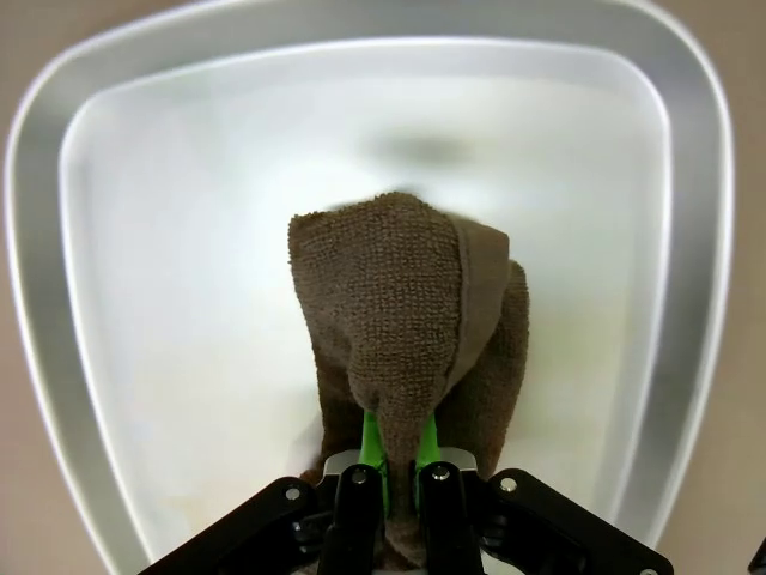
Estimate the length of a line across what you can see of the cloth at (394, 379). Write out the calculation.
True size: about 7.5 cm
Edge pixels: (319, 384), (524, 371)
Size in the image = sqrt((524 - 319)^2 + (384 - 371)^2) = 205 px
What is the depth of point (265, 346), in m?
0.172
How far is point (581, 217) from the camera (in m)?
0.152
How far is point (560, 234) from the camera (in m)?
0.154
